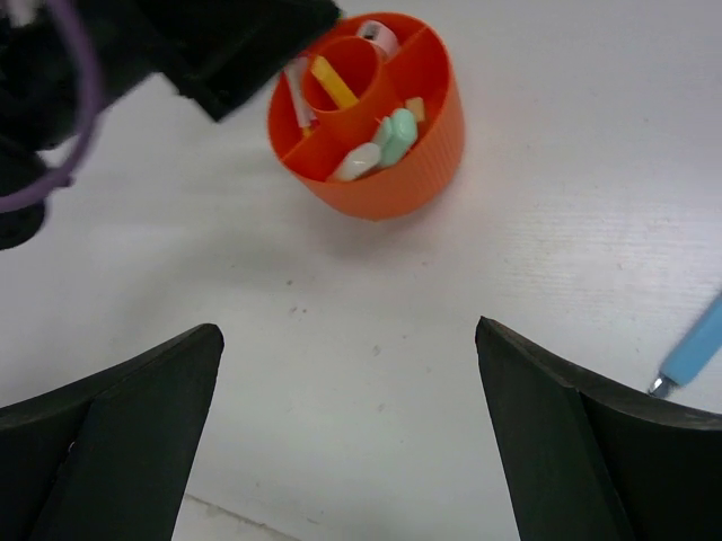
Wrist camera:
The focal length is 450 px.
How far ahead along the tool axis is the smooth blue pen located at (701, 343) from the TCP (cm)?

6.7 centimeters.

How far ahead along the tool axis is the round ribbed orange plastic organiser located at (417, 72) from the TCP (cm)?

25.7 centimeters.

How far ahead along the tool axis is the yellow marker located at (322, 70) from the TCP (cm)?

24.2 centimeters.

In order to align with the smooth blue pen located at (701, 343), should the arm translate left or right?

Right.

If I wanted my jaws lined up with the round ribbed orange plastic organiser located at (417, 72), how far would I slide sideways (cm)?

Right by 4.9 centimeters.

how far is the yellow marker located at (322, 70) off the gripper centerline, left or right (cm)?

Left by 2.4 centimeters.

